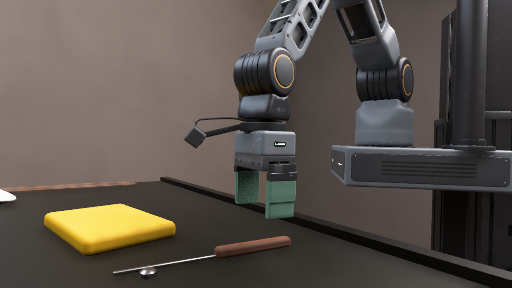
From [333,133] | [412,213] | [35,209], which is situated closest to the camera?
[35,209]

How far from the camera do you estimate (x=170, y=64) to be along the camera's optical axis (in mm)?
2385

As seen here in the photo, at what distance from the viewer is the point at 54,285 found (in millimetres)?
360

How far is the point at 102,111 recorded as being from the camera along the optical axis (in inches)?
83.04

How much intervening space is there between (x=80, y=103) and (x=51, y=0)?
637mm

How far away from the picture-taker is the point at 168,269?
1.350 ft

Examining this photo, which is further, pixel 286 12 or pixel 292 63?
pixel 286 12

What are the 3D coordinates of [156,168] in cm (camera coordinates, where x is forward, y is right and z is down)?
(233.7, -73.9, 18.2)

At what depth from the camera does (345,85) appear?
9.030 ft

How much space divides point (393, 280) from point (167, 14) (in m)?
2.42

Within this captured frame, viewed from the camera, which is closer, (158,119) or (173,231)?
(173,231)

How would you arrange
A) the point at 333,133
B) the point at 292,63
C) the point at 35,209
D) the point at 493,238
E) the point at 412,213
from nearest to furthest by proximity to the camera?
the point at 292,63 → the point at 493,238 → the point at 35,209 → the point at 412,213 → the point at 333,133

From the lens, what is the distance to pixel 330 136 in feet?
9.44

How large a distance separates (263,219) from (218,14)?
2325 mm

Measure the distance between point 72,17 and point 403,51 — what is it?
228.8 cm

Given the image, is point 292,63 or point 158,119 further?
point 158,119

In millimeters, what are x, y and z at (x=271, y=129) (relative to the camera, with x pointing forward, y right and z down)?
(432, 21, -20)

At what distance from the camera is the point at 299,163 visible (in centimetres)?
319.1

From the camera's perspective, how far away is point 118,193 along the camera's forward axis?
0.97 metres

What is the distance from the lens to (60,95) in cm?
196.4

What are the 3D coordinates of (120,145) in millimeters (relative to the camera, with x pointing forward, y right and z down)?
(2182, -940, 10)

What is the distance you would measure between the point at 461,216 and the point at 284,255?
1.696ft

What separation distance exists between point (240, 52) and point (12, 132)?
1747 mm
